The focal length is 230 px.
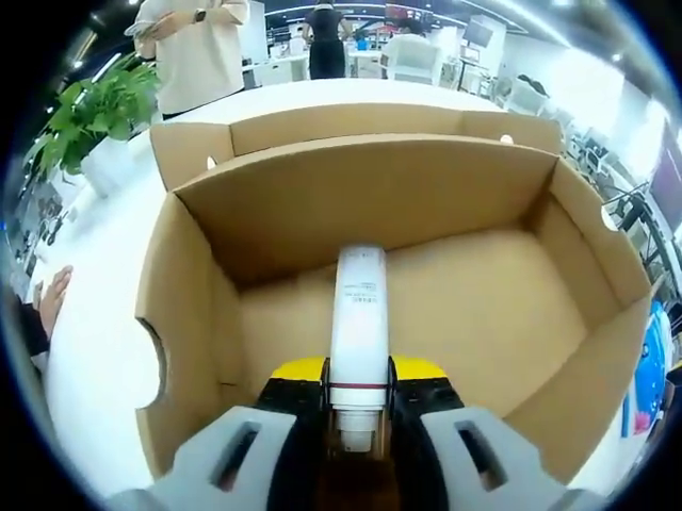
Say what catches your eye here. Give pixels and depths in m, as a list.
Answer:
- box (373, 202): 0.122 m
- white tube (361, 319): 0.111 m

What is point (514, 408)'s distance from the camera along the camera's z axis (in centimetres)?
9.5

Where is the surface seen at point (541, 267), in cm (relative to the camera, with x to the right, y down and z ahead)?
(18.0, 0.8, 16.0)

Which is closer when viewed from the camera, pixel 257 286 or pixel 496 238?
pixel 257 286

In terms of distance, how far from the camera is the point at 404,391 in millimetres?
73

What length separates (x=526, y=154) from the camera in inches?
4.73

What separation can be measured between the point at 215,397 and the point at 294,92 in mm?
688

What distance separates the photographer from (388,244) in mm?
157

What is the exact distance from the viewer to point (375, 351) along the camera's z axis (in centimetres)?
10.2

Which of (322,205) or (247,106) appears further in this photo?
(247,106)

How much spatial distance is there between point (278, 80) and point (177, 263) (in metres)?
3.021

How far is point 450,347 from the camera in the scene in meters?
0.126

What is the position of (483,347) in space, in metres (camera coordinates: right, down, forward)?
(0.086, 0.059, 0.123)

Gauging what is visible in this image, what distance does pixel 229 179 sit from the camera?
8.4cm

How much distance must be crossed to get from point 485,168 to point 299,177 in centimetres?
11.8

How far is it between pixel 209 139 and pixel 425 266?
0.627 feet

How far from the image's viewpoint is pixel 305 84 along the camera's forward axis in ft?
1.837

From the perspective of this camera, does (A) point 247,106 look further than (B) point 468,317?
Yes
